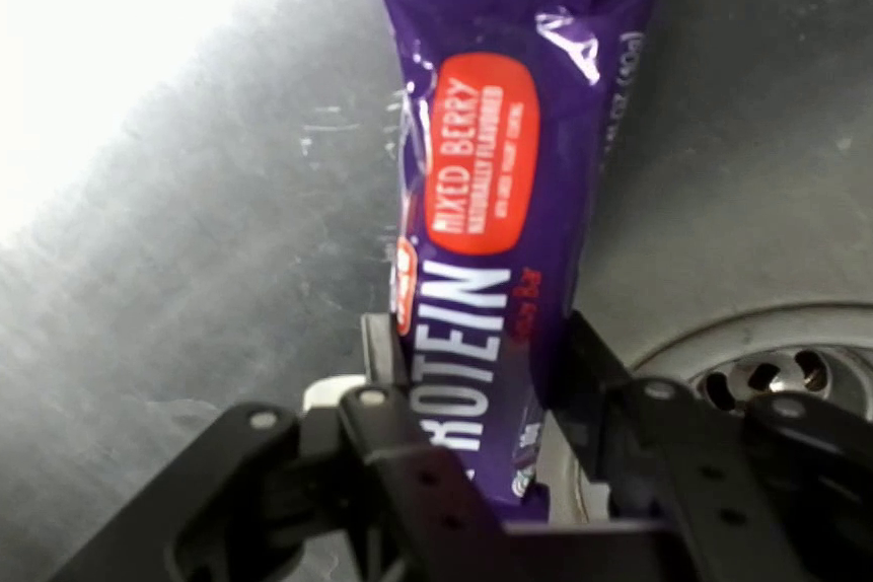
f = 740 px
- Judging by the image, how wide do you think the red label located at x=482, y=154 is? Reply in plain English.
- Something like 18 millimetres.
- How long do you think the red label located at x=482, y=154 is? Reply in plain English.
- Probably 35 millimetres.
